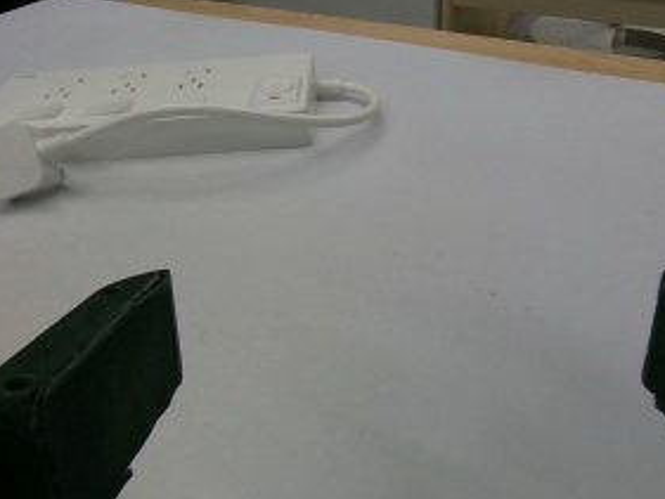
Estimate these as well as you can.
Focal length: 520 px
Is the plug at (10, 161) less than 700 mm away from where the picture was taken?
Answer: Yes
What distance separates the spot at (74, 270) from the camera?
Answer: Around 9.6 in
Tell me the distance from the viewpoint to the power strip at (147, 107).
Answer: Around 11.6 in
